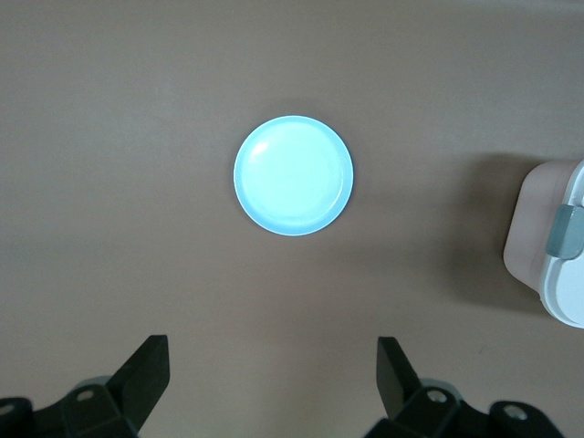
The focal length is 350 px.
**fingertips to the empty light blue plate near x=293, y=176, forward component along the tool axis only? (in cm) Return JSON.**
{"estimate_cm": 41.1}

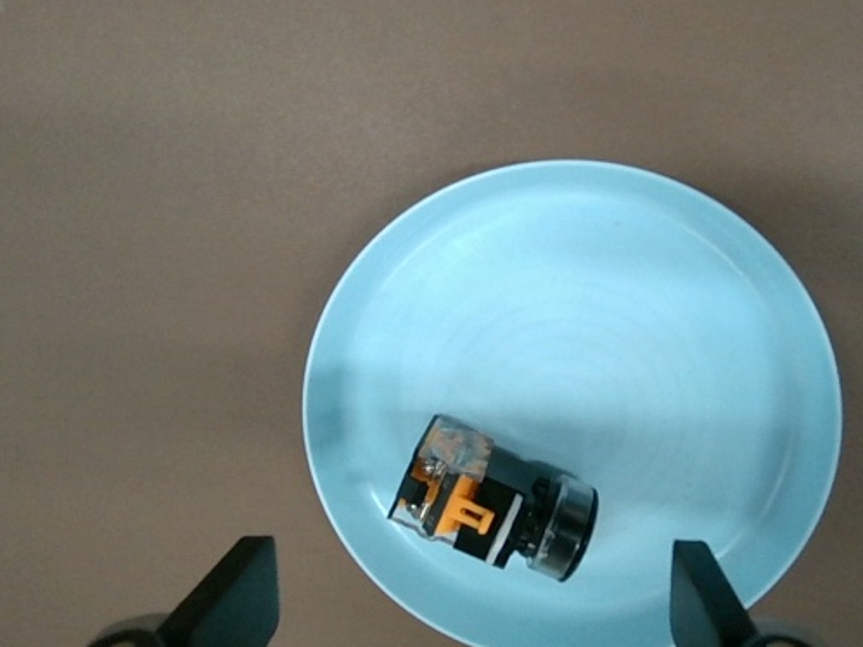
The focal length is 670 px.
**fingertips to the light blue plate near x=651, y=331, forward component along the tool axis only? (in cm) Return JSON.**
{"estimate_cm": 7.7}

